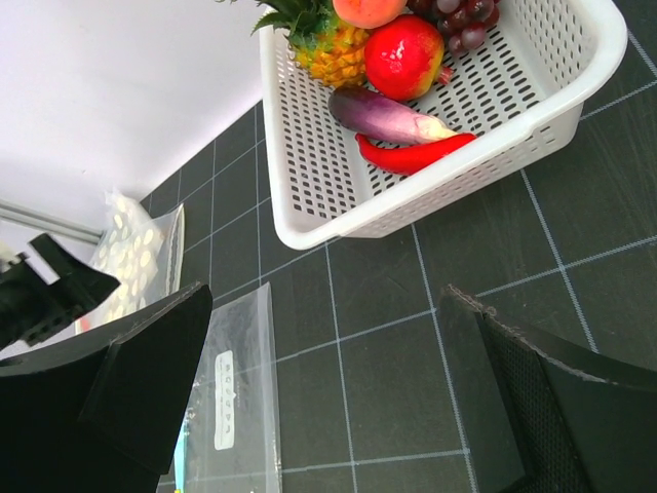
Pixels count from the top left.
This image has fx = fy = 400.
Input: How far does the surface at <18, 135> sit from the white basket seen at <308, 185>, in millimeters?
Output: 594 mm
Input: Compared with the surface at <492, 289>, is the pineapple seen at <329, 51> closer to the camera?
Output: no
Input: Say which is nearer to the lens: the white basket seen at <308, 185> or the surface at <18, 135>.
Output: the white basket seen at <308, 185>
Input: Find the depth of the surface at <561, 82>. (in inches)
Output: 11.7 in
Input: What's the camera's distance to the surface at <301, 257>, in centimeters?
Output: 46.4 cm
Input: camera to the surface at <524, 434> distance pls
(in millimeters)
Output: 89 mm
